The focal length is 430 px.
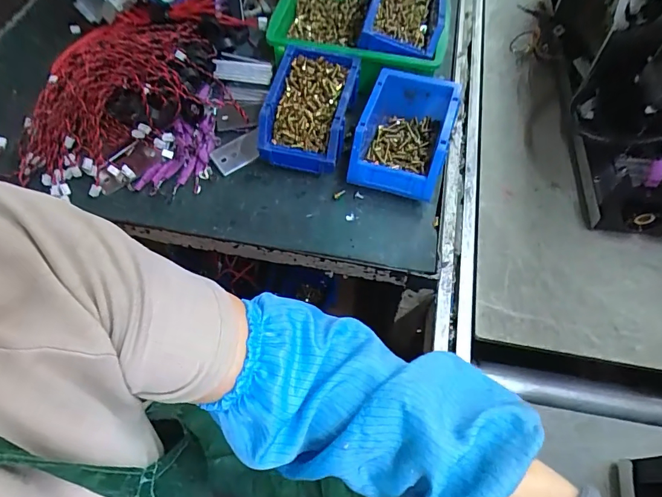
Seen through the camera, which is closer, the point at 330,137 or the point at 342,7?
the point at 330,137

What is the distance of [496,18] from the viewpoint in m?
0.853

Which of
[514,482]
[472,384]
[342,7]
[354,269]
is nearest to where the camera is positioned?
[514,482]

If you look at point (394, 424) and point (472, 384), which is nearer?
point (394, 424)

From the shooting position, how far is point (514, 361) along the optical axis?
0.481 m

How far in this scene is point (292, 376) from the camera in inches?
10.98

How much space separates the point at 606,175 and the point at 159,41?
658 mm

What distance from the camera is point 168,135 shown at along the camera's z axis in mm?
565

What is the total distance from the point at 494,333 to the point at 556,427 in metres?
0.108

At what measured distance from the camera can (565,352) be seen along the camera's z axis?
0.463 meters

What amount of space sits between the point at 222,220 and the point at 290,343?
0.956 ft

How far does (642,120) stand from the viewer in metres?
0.509

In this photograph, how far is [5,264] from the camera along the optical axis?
0.181 meters

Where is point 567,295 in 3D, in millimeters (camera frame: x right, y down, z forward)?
(275, 54, 494)

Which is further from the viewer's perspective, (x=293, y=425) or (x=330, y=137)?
(x=330, y=137)

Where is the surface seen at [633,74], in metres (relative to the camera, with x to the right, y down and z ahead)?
(0.394, -0.226, 0.554)

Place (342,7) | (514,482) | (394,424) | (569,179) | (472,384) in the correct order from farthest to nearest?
(342,7), (569,179), (472,384), (394,424), (514,482)

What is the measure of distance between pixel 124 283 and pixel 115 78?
0.410 metres

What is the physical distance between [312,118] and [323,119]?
0.046ft

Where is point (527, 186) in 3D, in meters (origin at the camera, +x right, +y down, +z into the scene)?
(0.265, -0.084, 0.574)

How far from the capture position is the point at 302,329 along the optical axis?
11.60 inches

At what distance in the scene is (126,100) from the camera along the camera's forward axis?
0.556 meters

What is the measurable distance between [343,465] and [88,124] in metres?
0.495
